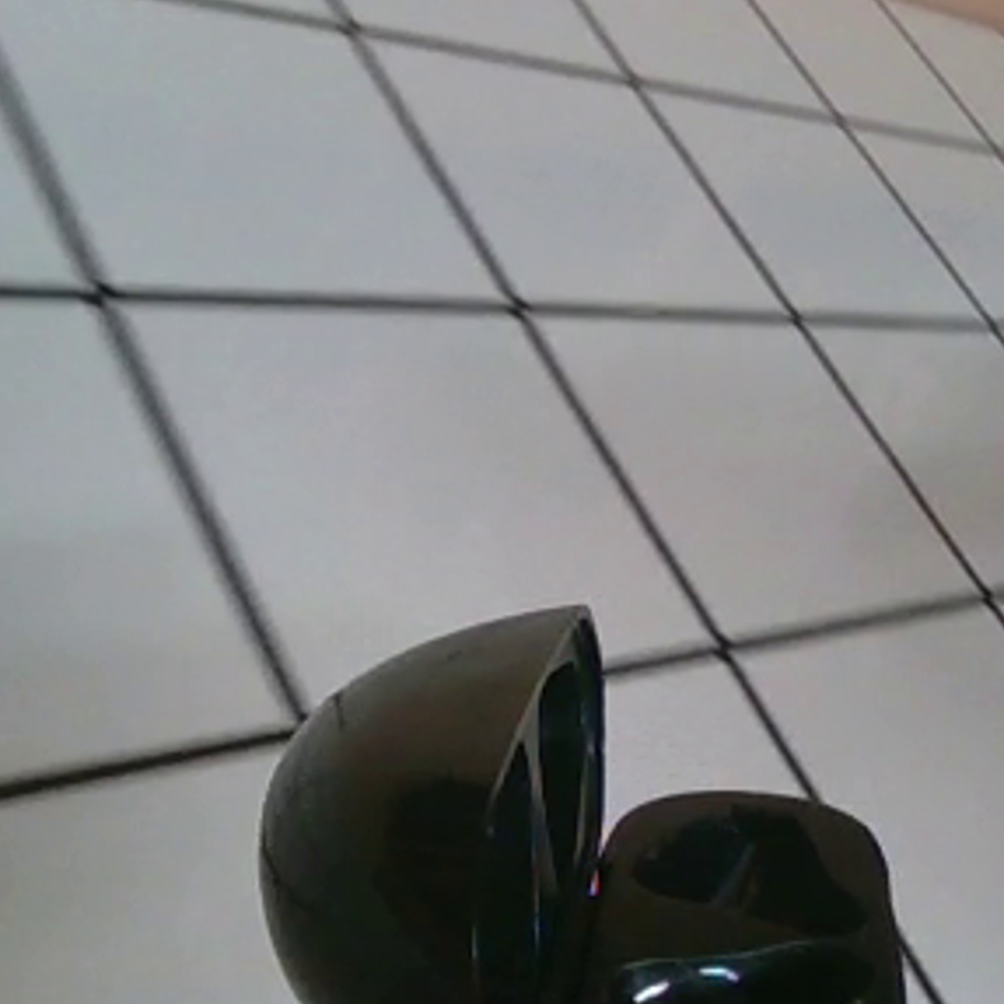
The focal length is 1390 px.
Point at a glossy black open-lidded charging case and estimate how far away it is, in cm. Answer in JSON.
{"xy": [704, 970], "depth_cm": 8.0}
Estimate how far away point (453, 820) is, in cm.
7.2
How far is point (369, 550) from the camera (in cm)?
26.1
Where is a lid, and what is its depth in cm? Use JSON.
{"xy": [432, 802], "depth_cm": 7.3}
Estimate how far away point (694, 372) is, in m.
0.35
